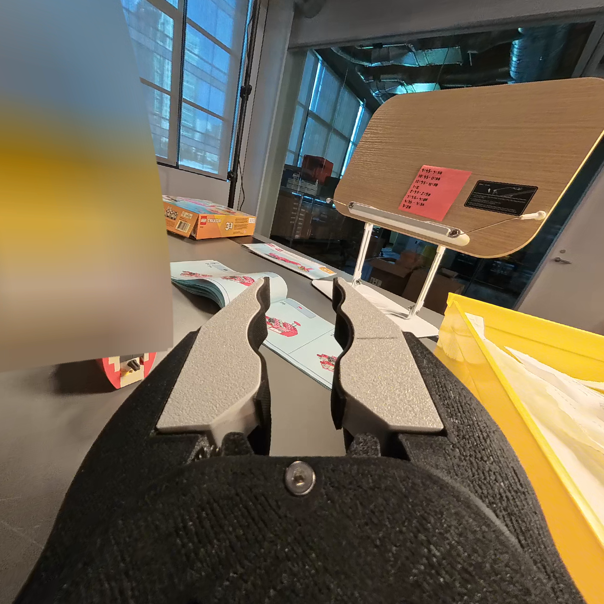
Of point column 504, row 130 and point column 584, row 146, the camera is closer to point column 584, row 146.
Looking through the camera, point column 299, row 90 is about 146.5 inches away.
From the lens, point column 275, row 367 is about 10.0 inches away.
In camera coordinates, point column 316, row 200 has a depth of 168.3 inches.
In the real scene, point column 584, row 146 and point column 275, row 367 are separated by 17.2 inches, point to point.
As far as I can tell, point column 392, row 104 is 18.8 inches from the camera.
The vector from point column 392, row 104 to point column 438, row 110 has a length of 3.9 inches.
